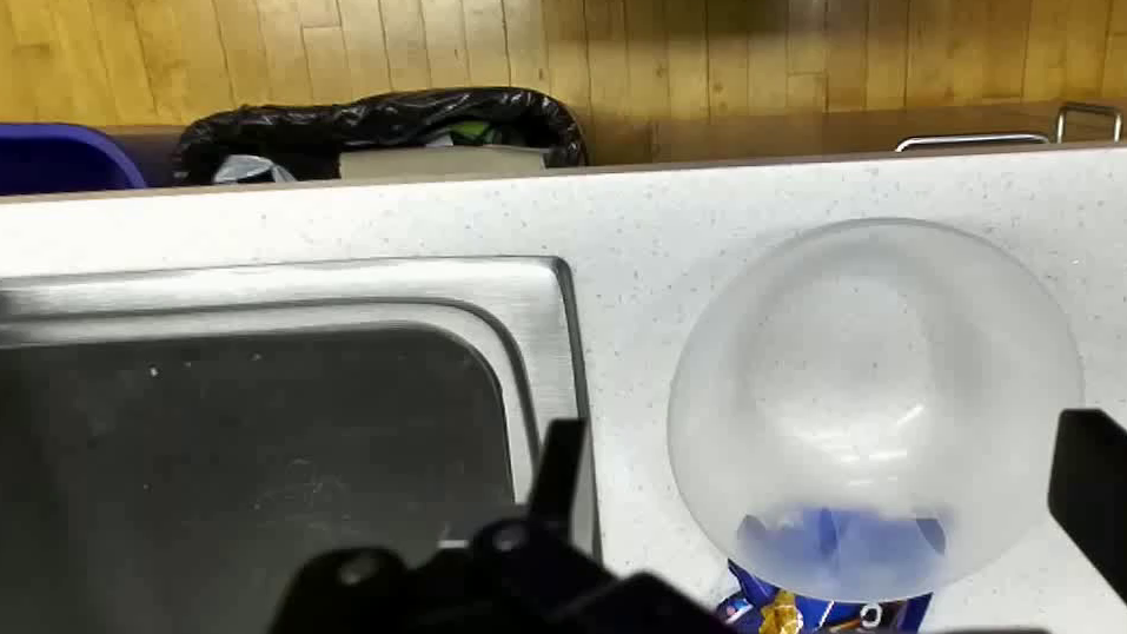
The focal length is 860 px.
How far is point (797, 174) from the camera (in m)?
0.47
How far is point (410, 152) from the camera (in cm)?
80.5
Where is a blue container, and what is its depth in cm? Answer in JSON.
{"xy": [6, 159], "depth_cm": 77.9}
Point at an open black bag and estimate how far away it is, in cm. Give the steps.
Position in the image: (298, 121)
Edge pixels: (177, 144), (578, 123)
Apparent span = √((578 − 177)² + (144 − 123)²) = 402 px
True span ≈ 37.1 cm
Depth = focal length × true span ÷ apparent span = 860 × 37.1 ÷ 402 = 79.4 cm
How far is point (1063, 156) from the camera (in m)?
0.47
